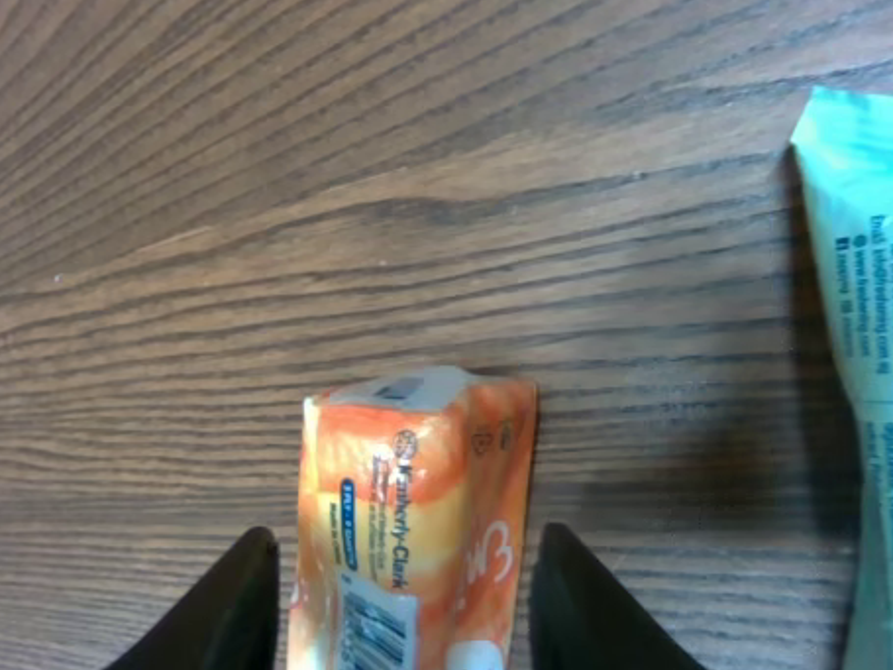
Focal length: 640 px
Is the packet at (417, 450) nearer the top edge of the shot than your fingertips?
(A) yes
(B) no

(A) yes

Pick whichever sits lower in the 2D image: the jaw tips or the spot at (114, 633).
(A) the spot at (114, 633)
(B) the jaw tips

(A) the spot at (114, 633)

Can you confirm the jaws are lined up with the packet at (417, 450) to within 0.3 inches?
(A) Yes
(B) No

(B) No

